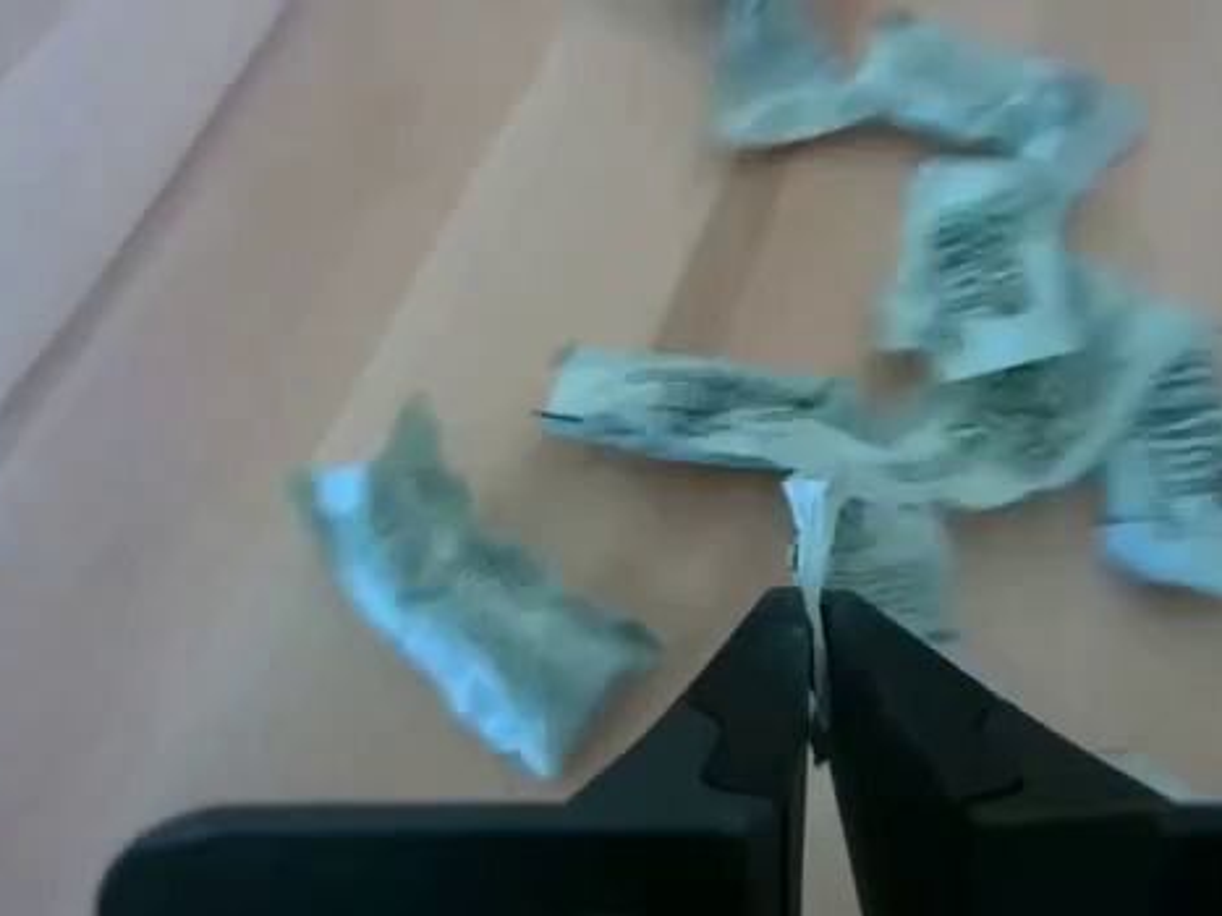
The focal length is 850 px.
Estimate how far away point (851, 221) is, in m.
0.161
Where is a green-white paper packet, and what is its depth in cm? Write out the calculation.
Pixel: (977, 297)
Edge pixels: (896, 275), (1062, 256)
Apparent size = √((1062 - 896)² + (275 - 256)²) = 167 px
Physical size ≈ 2.9 cm
Depth = focal length × physical size / apparent size = 850 × 2.9 / 167 = 14.8 cm
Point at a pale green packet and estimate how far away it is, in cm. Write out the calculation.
Pixel: (524, 655)
Edge pixels: (348, 466), (593, 717)
Apparent size = √((593 - 348)² + (717 - 466)²) = 351 px
Physical size ≈ 5.0 cm
Depth = focal length × physical size / apparent size = 850 × 5.0 / 351 = 12.1 cm
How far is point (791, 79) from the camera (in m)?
0.164
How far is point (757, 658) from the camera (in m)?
0.084
